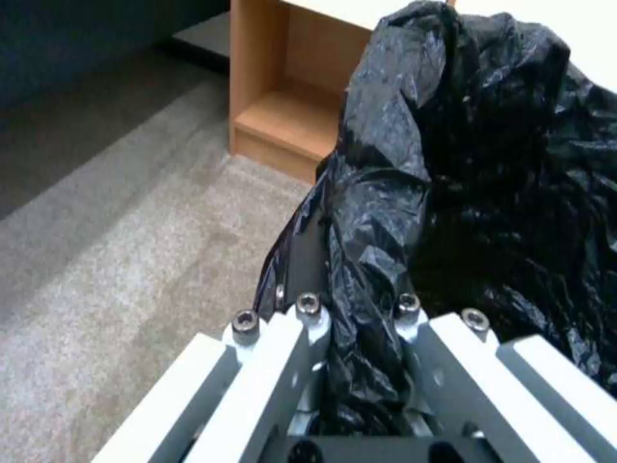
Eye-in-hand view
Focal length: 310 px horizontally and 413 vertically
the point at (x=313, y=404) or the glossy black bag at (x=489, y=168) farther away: The glossy black bag at (x=489, y=168)
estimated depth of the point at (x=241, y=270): 21.2 inches
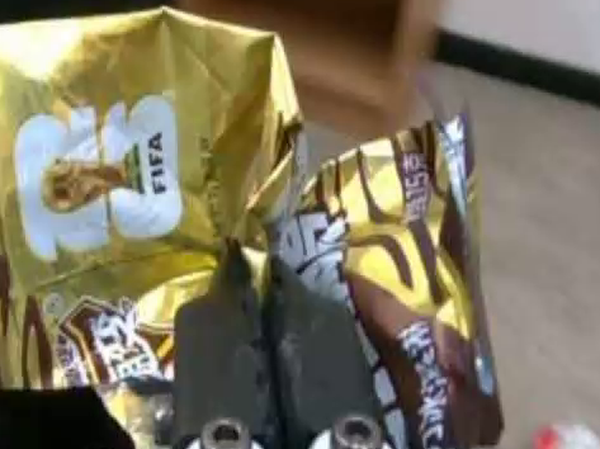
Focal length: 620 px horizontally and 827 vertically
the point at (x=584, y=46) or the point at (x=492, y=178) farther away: The point at (x=584, y=46)
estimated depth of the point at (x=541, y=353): 30.7 inches
